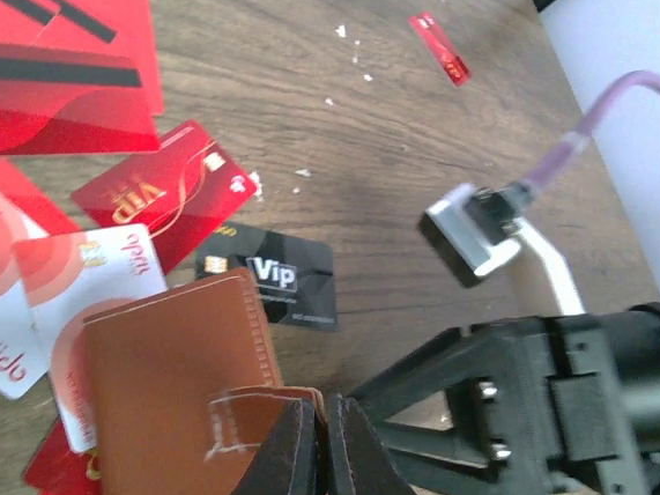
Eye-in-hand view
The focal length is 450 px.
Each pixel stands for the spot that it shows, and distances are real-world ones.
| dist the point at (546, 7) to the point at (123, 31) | 31.9 inches |
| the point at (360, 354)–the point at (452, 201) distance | 4.3 inches |
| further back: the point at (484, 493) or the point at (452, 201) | the point at (452, 201) |
